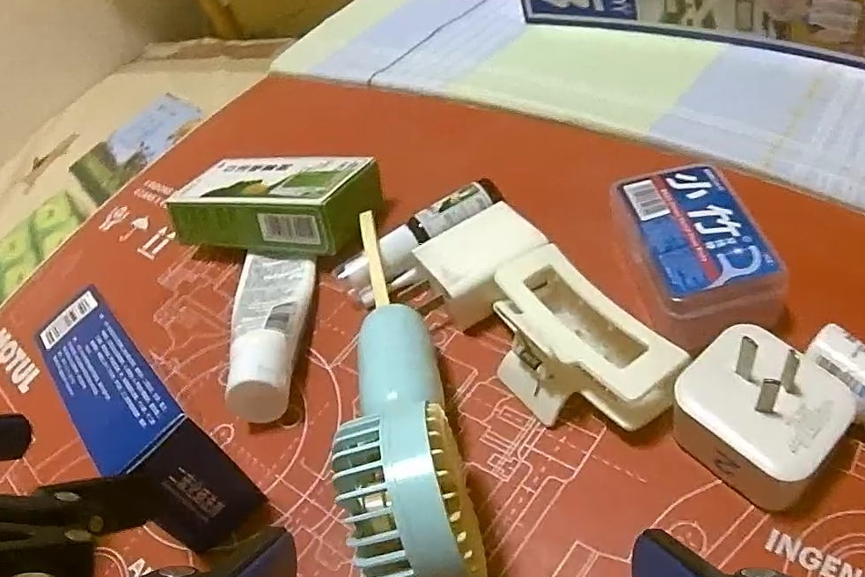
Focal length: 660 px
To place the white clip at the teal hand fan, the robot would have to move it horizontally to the left in the image.
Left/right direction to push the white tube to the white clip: right.
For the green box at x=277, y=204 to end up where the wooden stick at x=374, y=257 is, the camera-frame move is 5.1 centimetres right, 3.1 centimetres down and 1.3 centimetres back.
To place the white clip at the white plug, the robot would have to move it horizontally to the right in the image.
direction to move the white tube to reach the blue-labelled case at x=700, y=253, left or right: right
